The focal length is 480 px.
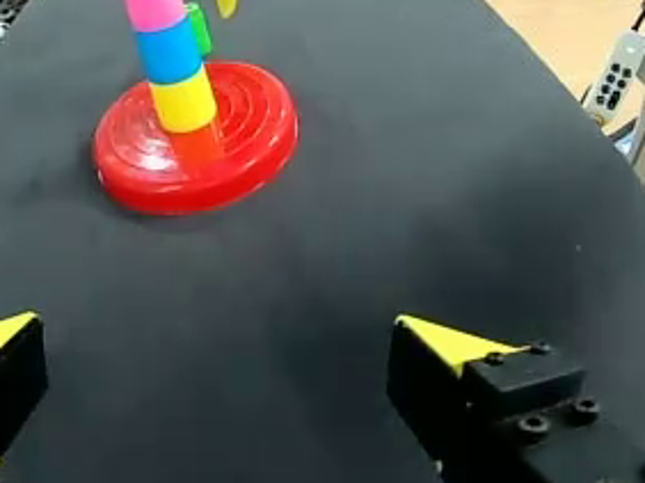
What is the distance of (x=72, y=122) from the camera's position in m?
0.419

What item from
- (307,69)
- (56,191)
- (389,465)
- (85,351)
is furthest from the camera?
(307,69)

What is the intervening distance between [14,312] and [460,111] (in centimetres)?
38.3

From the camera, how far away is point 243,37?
1.626 feet

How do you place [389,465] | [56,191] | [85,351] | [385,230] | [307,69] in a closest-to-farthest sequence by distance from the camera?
[389,465] < [85,351] < [385,230] < [56,191] < [307,69]

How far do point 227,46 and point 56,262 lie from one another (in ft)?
0.995

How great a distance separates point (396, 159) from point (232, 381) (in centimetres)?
20.2

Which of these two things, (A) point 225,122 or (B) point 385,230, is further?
(A) point 225,122

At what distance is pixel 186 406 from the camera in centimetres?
24.9

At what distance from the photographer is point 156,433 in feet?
0.781

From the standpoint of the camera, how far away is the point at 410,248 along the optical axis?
0.311 meters

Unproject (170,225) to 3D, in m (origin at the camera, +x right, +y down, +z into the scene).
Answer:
(-0.108, -0.010, 0.331)

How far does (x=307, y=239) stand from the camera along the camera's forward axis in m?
0.320

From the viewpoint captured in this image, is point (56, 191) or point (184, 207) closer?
point (184, 207)

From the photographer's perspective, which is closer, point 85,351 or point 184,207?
point 85,351

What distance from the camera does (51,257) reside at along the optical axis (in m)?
0.314

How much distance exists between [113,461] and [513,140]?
0.357 metres

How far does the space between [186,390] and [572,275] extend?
0.245 meters

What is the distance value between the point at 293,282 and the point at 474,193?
14.3 centimetres

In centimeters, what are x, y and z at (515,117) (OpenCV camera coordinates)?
(17.0, -9.6, 38.2)

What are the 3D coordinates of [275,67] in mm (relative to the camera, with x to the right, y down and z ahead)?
(-43, -171, 452)

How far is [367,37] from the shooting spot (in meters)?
0.477

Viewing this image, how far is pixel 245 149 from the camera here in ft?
1.130
